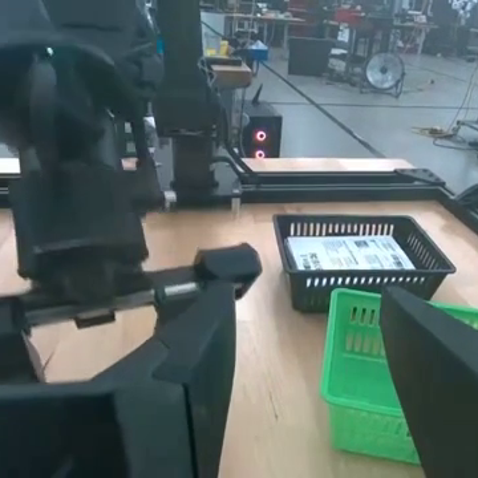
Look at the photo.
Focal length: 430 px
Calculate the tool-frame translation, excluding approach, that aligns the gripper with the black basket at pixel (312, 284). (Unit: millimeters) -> It's 15 millimeters to the right and 114 millimeters down in the gripper's frame.
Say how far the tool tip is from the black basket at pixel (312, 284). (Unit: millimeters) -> Something like 266 millimeters.
